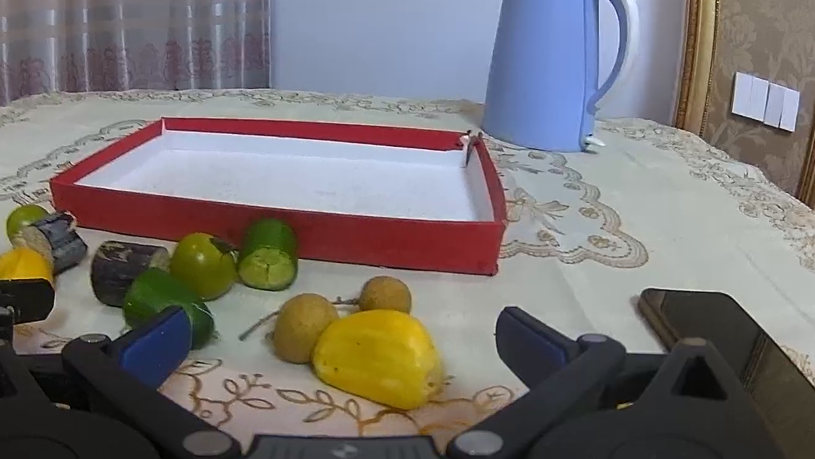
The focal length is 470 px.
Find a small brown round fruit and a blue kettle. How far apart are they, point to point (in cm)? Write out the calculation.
Small brown round fruit: at (303, 318), depth ≈ 19.1 cm
Blue kettle: at (545, 90), depth ≈ 51.3 cm
Difference in the image plane ≈ 31.6 cm
Depth difference = 51.3 − 19.1 = 32.2 cm
Total distance = √(difference in the image plane² + depth difference²) = √(31.6² + 32.2²) = 45.1 cm
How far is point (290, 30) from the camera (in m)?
1.45
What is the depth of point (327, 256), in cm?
27.5
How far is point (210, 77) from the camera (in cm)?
139.3
